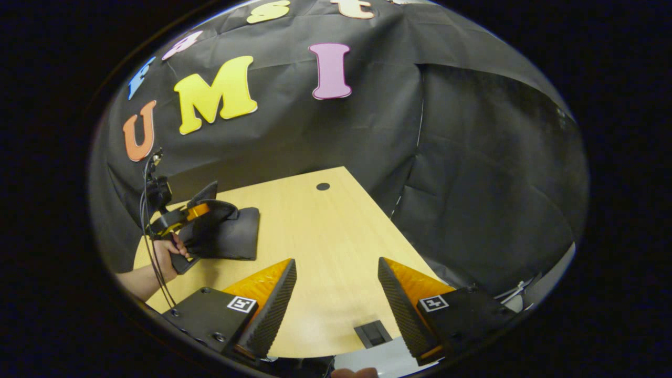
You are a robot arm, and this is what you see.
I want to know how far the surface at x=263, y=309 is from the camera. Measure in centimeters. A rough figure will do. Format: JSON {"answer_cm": 6}
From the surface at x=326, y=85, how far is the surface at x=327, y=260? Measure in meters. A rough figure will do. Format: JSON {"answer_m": 0.64}
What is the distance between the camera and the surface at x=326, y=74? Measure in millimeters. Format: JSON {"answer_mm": 465}
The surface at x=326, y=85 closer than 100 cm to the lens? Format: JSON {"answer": true}
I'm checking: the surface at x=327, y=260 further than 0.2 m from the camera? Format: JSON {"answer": true}
